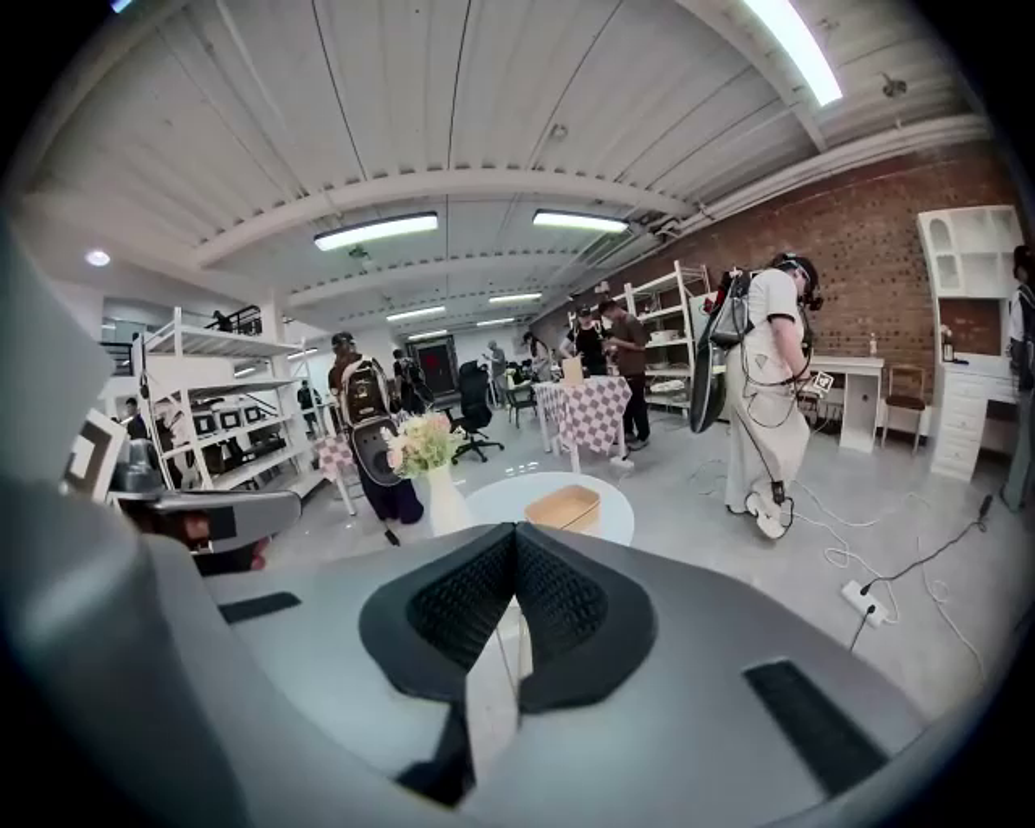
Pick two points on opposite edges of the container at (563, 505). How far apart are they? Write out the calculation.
Physical size ≈ 15.2 cm
Edges: (531, 504), (599, 510)
Size in the image = sqrt((599 - 531)^2 + (510 - 504)^2) = 68 px
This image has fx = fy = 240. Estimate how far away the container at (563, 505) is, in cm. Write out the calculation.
Distance = focal length * physical size / size in the image = 240 * 15.2 / 68 = 53.6 cm
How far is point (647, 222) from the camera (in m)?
2.73
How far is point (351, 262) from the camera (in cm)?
275.7
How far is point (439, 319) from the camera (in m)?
5.29
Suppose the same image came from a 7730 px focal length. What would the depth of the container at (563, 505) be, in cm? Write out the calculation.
Distance = focal length * physical size / size in the image = 7730 * 15.2 / 68 = 1727.9 cm
